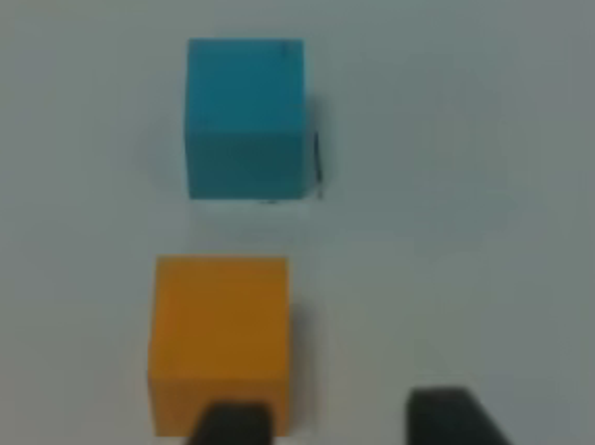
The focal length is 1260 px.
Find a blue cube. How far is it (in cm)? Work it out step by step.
Pixel: (246, 125)
Opposite edges: (246, 40), (246, 198)
Size in the image = 198 − 40 = 158 px
Physical size ≈ 5.5 cm
Distance = focal length × physical size ÷ size in the image = 1260 × 5.5 ÷ 158 = 43.9 cm
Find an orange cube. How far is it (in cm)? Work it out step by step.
Pixel: (223, 308)
Opposite edges: (150, 346), (288, 346)
Size in the image = 288 − 150 = 138 px
Physical size ≈ 4.0 cm
Distance = focal length × physical size ÷ size in the image = 1260 × 4.0 ÷ 138 = 36.5 cm
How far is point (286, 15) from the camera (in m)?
0.50
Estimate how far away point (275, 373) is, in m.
0.36
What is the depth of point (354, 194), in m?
0.45
